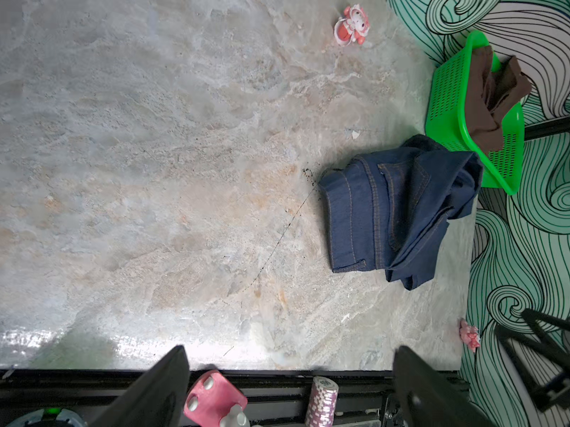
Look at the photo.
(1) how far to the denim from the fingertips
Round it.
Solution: 37 centimeters
